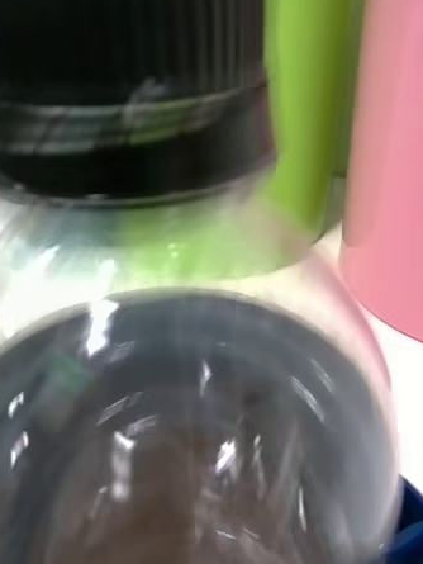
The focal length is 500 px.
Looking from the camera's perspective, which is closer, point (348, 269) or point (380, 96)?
point (380, 96)

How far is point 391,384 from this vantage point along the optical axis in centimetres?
23.7

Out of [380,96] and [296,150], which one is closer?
[380,96]

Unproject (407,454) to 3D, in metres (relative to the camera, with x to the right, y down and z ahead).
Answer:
(0.079, 0.070, 0.208)

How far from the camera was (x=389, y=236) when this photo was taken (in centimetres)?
24.6

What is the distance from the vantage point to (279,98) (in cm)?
25.7

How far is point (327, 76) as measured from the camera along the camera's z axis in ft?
0.853

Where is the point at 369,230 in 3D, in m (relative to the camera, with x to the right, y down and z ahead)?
(0.079, -0.026, 0.258)

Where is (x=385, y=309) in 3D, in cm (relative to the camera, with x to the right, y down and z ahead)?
(9.0, 1.4, 26.7)

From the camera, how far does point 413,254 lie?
0.240 metres

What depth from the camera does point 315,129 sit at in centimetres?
27.6

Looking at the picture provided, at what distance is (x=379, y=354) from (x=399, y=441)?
0.051 meters

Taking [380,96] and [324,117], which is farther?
[324,117]

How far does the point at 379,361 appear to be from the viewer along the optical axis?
0.815ft

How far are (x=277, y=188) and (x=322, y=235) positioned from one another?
0.065m

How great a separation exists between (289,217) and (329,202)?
0.244 feet

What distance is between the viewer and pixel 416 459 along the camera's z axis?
0.678 ft

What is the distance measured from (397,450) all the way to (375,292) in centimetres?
8.8

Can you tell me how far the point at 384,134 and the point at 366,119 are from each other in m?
0.015

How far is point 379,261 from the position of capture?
258 millimetres

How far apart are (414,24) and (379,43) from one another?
0.020m
